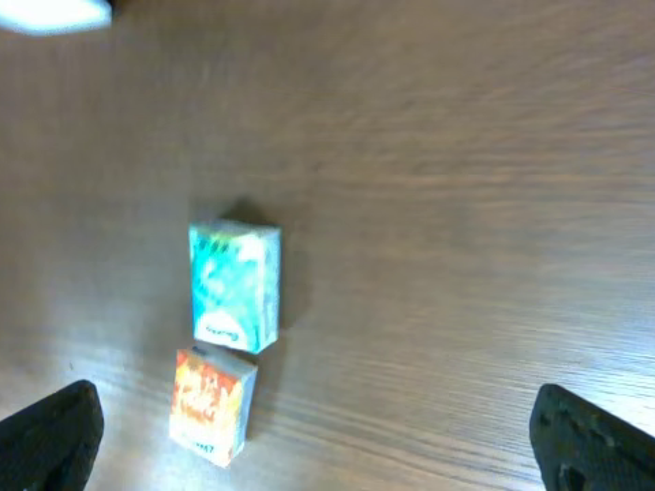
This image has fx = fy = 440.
### How far does the camera sit from point (41, 77)?
31.3 cm

### Which is more close to camera, point (519, 117) or point (190, 289)?
point (519, 117)

### In three-dimensional space, how far apart are point (119, 45) and point (190, 289)?
16.8 cm

### Say the depth of point (283, 134).
25.4 cm

### How far is point (119, 45) from where the picture was taken?
28.2 cm

### Are the camera and point (190, 167) separated by more than 10 cm? Write 1 for yes and 0 for no.
1

### Point (89, 142) closer than 60 cm to the lens? Write 1 for yes and 0 for no.
1

